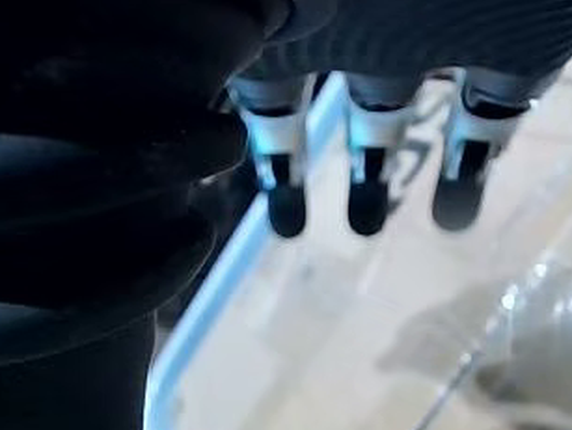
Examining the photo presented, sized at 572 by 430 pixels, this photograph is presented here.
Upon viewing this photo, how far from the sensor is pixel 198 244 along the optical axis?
0.214 feet

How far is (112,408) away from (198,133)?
36mm

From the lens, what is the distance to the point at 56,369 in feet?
0.20

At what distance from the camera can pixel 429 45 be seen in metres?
0.10

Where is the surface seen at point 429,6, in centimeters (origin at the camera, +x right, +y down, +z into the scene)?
(2.1, -3.0, 8.6)

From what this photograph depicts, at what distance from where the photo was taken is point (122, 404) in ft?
0.23

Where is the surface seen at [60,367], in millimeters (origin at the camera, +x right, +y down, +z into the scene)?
(-25, 17, 60)

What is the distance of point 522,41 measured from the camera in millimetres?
95

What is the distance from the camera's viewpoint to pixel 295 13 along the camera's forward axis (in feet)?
0.21

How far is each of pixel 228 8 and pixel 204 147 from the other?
13mm

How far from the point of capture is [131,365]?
68 mm

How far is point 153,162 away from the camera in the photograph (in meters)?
0.05

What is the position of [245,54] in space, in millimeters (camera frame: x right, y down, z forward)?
(-4, -16, 60)

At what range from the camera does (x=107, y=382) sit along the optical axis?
66 mm

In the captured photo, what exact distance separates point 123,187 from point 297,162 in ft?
0.37
